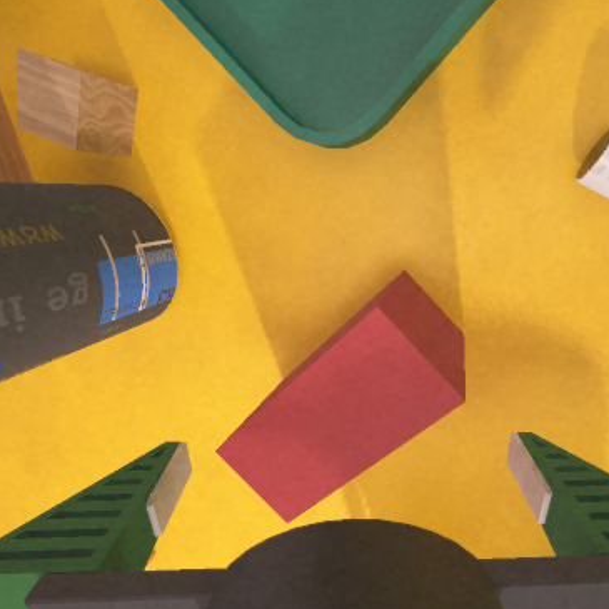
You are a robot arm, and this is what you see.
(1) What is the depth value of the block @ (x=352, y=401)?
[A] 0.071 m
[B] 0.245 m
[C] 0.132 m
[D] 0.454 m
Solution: C
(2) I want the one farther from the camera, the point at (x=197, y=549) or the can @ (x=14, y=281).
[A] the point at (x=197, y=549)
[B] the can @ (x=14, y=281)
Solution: A
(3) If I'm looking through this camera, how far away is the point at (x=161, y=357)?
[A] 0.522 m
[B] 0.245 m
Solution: B
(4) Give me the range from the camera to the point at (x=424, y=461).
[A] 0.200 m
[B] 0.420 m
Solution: A
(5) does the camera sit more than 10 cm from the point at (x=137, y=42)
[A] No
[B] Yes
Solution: B
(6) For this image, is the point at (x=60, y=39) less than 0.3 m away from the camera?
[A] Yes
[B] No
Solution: A
